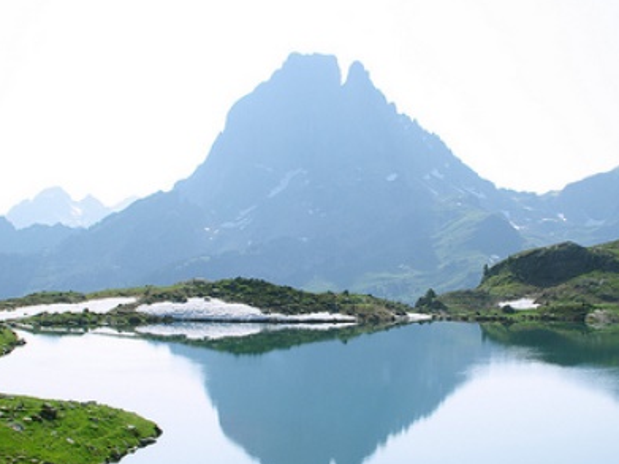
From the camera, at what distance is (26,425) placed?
194 ft

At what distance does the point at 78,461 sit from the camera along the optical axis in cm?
5714

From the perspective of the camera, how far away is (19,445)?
55.3 meters

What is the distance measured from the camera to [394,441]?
2834 inches

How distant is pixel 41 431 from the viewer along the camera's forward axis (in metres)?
59.3
